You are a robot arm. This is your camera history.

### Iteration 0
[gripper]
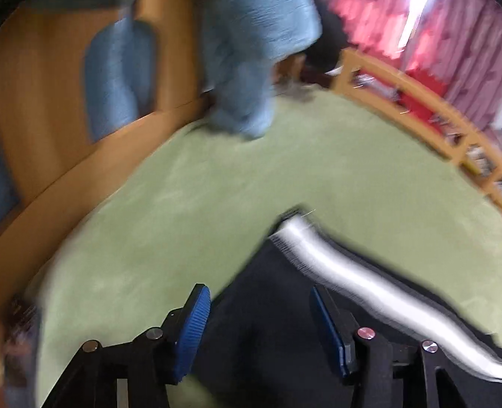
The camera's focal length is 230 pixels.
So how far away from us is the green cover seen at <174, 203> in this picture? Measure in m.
The estimated depth of the green cover seen at <174, 203> from the camera is 0.277 m.

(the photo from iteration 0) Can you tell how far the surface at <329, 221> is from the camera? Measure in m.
The estimated depth of the surface at <329, 221> from the camera is 0.325 m.


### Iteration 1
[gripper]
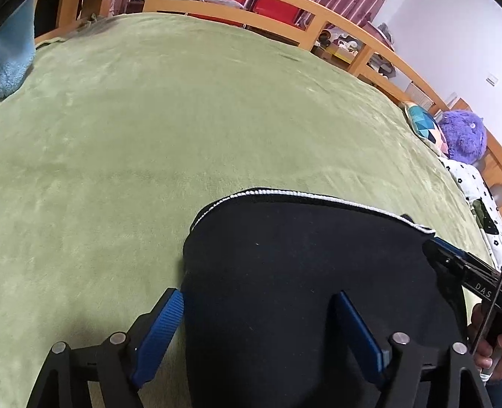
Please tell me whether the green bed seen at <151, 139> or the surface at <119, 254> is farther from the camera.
Of the green bed seen at <151, 139> and the surface at <119, 254>, the one sitting further away is the green bed seen at <151, 139>.

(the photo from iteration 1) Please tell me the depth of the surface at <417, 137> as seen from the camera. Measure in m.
Looking through the camera, the surface at <417, 137> is about 0.834 m away.

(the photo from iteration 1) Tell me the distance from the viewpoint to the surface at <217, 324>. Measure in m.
The photo places the surface at <217, 324> at a depth of 0.092 m.

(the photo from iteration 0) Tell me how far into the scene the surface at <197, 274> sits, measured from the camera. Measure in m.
The distance from the camera to the surface at <197, 274> is 0.218 m.

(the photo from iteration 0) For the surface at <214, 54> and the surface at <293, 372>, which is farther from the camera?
Of the pair the surface at <214, 54> and the surface at <293, 372>, the one farther out is the surface at <214, 54>.

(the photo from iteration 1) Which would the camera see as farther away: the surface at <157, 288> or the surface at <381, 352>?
Of the surface at <157, 288> and the surface at <381, 352>, the more distant from the viewpoint is the surface at <157, 288>.

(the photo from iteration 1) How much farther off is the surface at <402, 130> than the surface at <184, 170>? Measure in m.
The depth of the surface at <402, 130> exceeds that of the surface at <184, 170> by 0.503 m.

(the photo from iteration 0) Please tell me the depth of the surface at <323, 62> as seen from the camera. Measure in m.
The z-distance from the camera to the surface at <323, 62> is 0.585 m.

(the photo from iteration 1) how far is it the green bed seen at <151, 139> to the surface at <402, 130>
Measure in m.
A straight line from the green bed seen at <151, 139> to the surface at <402, 130> would be 0.876 m long.

